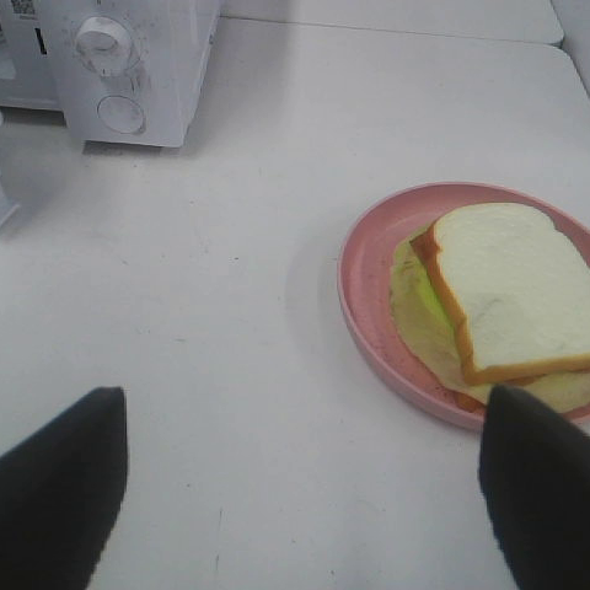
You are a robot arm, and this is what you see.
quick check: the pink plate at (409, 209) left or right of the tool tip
I'm going with right.
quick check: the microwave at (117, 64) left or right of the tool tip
I'm going with left.
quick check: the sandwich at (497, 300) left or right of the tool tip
I'm going with right.
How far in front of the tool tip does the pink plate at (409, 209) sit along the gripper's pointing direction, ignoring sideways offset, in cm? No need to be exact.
I'd say 36 cm.
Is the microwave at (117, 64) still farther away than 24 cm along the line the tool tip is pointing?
yes
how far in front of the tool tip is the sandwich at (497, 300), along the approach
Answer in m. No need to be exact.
Around 0.25 m forward.
